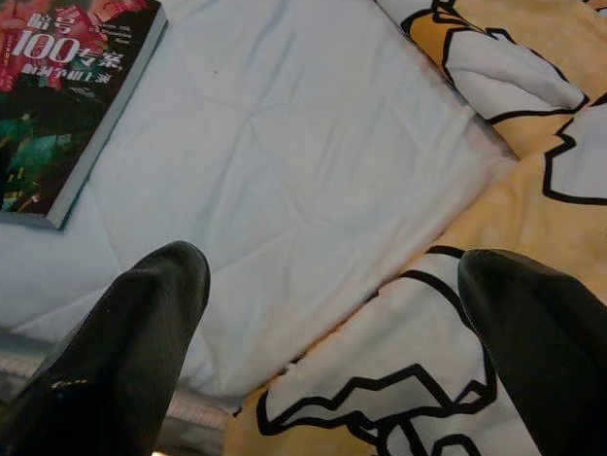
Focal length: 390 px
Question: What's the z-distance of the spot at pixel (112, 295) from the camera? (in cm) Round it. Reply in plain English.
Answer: 7cm, roughly.

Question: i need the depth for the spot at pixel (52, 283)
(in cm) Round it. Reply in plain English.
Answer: About 23cm.

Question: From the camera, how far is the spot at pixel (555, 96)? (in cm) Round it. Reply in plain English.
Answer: 29cm.

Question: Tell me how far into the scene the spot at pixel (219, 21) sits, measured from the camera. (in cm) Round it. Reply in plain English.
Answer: It's 33cm away.

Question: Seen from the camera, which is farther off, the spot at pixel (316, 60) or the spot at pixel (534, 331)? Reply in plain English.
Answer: The spot at pixel (316, 60), by depth.

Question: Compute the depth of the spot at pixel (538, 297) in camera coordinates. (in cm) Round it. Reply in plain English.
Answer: The depth is 7cm.

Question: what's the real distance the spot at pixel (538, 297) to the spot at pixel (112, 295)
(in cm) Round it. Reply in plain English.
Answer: About 8cm.

